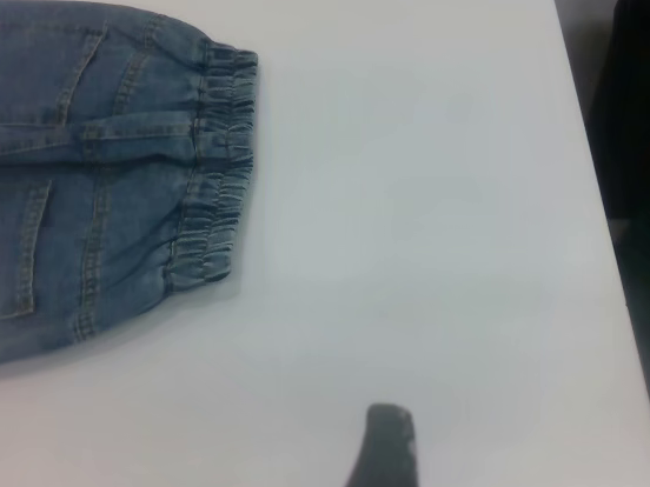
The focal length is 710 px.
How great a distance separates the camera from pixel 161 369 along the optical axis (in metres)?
0.43

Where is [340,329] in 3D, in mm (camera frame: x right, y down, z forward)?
(10, 54, 446)

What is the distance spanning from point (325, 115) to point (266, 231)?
11.4 cm

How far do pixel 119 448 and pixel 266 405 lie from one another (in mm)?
86

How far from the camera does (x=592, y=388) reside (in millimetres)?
421

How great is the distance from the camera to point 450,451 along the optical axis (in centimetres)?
40.2

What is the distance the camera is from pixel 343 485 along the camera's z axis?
0.39 meters

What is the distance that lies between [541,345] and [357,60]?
0.27 m

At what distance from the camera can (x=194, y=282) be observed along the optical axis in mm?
455

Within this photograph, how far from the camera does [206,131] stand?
1.733 ft

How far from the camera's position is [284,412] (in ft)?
1.37

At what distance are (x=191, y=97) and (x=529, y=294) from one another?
0.29 meters

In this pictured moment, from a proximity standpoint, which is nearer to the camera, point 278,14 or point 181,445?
point 181,445

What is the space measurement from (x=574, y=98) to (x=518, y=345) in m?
0.22

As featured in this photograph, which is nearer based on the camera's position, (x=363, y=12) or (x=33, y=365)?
(x=33, y=365)

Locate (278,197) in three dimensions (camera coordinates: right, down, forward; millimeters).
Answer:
(-33, -33, 505)

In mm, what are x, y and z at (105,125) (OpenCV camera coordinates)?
(-158, -85, 523)

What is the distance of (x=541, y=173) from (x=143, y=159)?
284mm

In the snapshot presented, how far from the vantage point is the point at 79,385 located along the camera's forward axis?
43.0cm

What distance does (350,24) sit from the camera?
1.983ft

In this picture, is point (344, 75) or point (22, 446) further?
point (344, 75)
